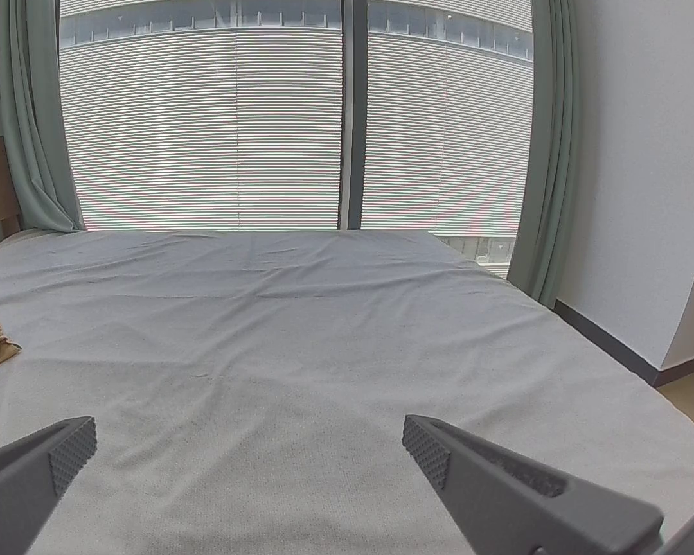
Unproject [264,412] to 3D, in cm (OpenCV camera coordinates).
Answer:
(-11.1, 19.6, 45.5)

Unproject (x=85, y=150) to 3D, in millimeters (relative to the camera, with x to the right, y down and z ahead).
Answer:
(-1158, -583, 1128)

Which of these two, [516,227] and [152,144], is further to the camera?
[516,227]

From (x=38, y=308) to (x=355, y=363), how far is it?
2.425 feet

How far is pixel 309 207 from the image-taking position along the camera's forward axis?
5.216 ft

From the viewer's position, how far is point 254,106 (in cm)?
133.9

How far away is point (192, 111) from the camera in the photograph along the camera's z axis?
1.252 m

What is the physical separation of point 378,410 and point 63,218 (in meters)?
1.500

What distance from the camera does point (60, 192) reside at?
1080 mm

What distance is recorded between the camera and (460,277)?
1.074 meters

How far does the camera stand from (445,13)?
1325 mm

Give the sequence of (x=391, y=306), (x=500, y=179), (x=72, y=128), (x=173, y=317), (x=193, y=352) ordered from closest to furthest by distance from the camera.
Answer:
(x=193, y=352), (x=173, y=317), (x=391, y=306), (x=72, y=128), (x=500, y=179)

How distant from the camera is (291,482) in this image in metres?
0.358

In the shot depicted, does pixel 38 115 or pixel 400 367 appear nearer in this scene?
pixel 400 367

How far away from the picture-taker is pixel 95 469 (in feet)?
0.981

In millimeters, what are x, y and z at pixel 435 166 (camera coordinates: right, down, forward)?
(437, -511, 1560)

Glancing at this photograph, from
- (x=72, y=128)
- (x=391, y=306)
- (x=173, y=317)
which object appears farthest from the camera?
(x=72, y=128)

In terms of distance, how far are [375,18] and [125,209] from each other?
1459 millimetres

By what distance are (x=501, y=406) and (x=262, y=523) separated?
0.398 meters

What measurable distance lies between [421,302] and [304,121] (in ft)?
3.379

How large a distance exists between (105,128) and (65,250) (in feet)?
2.055

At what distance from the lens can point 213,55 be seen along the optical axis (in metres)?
1.194
